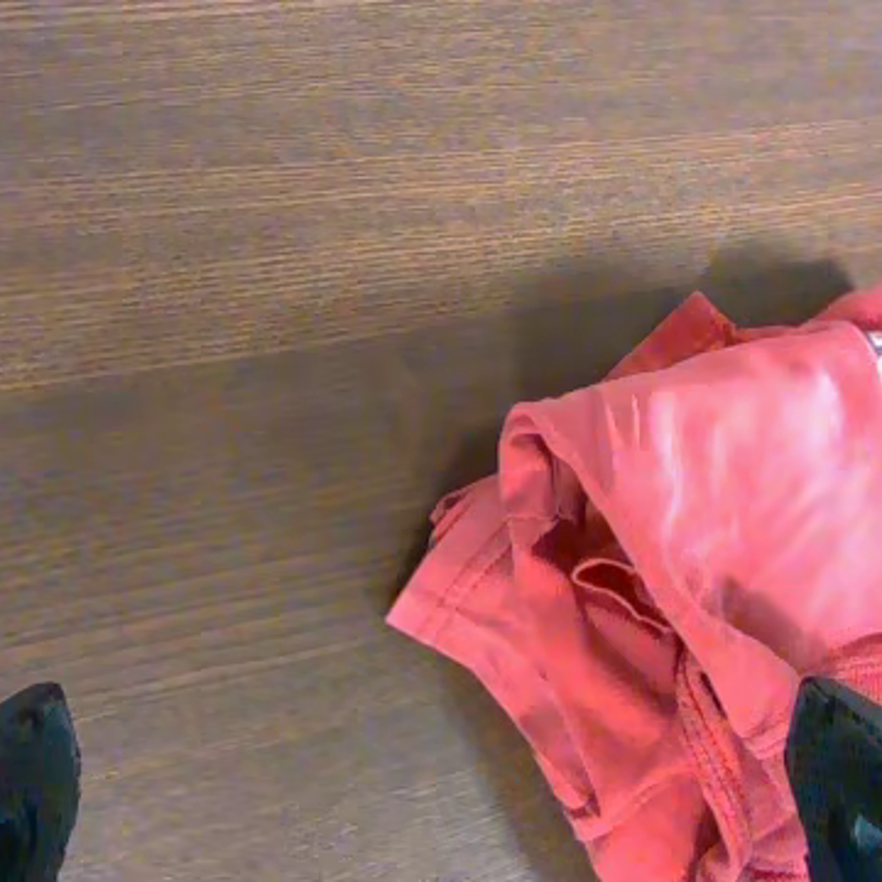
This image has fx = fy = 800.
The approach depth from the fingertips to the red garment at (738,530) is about 12.0 cm.
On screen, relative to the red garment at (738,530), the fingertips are lower.
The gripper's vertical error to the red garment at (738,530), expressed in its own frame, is 4.9 cm down.
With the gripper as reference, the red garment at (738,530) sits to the right.
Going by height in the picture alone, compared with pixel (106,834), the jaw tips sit higher.
